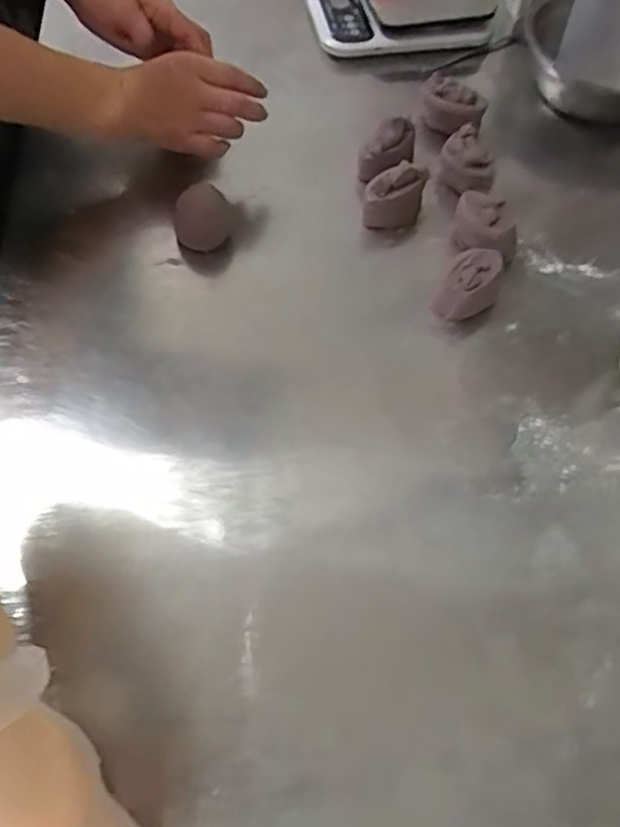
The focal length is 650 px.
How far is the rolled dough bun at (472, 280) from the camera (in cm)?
55.6
